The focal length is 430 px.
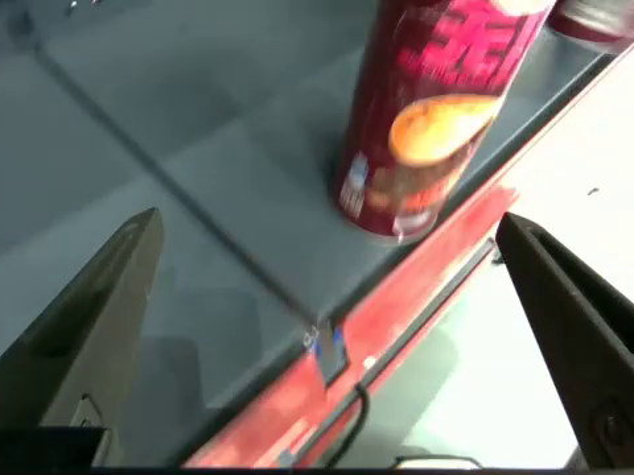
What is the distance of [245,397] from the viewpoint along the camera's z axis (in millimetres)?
193

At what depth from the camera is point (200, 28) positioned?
0.339 meters

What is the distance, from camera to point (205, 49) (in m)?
0.326

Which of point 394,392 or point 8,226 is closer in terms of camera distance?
point 8,226

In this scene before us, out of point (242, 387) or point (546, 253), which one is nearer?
point (546, 253)

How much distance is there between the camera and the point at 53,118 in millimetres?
270

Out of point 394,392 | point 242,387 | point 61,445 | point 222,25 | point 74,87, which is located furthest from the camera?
point 394,392

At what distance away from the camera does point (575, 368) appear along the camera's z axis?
94 mm

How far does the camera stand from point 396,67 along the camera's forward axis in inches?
6.83

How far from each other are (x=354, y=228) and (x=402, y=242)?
28 millimetres

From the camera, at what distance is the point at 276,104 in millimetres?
302

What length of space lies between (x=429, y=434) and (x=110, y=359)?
3.704 feet

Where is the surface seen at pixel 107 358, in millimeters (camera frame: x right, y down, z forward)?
(-43, 25, 88)

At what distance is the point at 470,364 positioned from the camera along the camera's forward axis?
1.180 m

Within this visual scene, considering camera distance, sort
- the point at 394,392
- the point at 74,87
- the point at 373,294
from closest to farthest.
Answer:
the point at 373,294
the point at 74,87
the point at 394,392

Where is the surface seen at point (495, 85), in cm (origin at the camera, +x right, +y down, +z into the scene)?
(6.9, -5.9, 17.3)

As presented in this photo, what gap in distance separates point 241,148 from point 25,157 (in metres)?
0.126

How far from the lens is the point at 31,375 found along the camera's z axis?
0.234 ft

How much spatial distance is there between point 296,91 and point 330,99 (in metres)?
0.025

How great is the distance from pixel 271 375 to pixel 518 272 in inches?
4.88

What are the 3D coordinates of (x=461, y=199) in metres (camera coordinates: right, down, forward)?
(0.089, -0.023, 0.274)

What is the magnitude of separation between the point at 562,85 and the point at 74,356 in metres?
0.392
